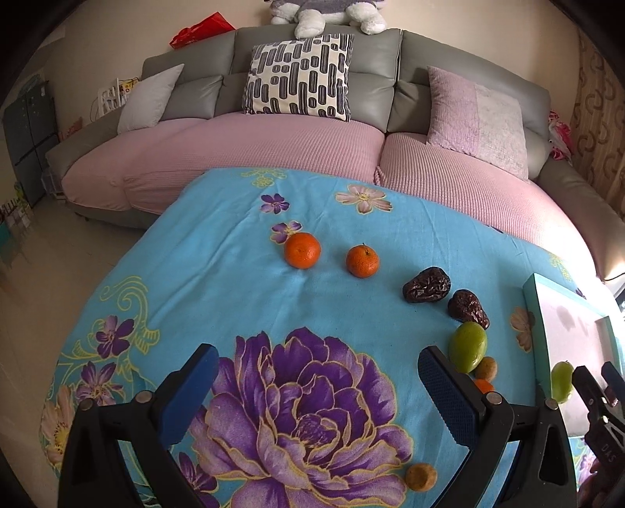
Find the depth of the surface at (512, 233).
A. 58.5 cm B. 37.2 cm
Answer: B
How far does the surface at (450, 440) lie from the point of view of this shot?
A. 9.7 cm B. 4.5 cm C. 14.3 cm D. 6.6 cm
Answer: C
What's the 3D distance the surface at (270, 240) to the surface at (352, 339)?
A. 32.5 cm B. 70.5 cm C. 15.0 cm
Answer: C
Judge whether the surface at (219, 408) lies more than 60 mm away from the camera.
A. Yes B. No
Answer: A
